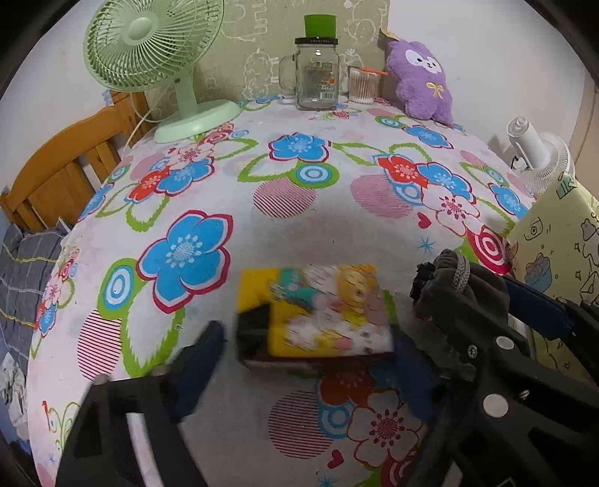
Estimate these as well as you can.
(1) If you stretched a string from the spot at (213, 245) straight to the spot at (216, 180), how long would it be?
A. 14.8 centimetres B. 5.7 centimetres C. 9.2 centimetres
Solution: C.
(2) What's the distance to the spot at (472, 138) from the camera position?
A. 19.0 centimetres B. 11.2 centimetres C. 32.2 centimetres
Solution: C.
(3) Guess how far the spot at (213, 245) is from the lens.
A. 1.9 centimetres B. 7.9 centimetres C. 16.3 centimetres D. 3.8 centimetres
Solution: C.
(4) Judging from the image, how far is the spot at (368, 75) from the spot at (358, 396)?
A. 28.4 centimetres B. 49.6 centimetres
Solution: B.
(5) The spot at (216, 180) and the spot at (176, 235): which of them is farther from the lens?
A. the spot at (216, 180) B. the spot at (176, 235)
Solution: A.
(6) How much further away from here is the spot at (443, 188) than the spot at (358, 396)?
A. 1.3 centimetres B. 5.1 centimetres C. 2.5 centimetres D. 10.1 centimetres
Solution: D.
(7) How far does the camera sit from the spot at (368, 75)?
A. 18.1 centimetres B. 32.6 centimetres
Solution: B.
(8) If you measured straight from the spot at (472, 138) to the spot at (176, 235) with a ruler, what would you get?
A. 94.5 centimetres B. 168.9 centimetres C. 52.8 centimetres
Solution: C.
